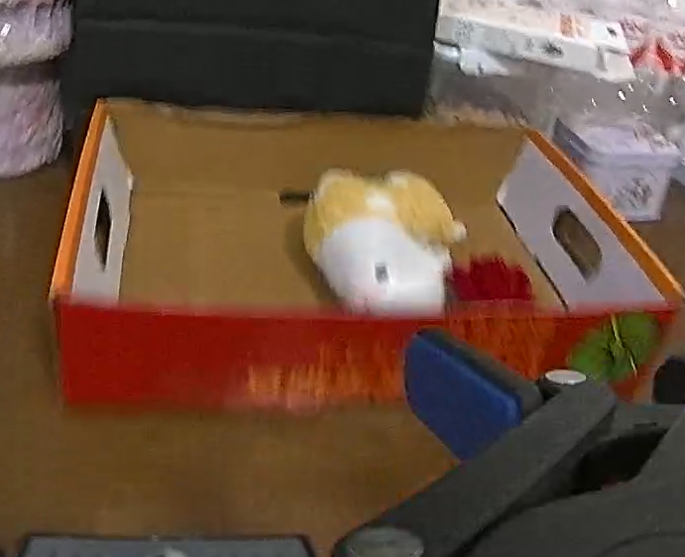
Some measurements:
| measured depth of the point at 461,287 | 441 millimeters |
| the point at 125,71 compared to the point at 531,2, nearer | the point at 125,71 |
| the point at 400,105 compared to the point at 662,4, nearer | the point at 400,105 |
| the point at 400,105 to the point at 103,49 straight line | 216 millimeters |
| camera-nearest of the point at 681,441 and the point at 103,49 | the point at 681,441 |
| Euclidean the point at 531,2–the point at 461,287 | 310 millimeters |
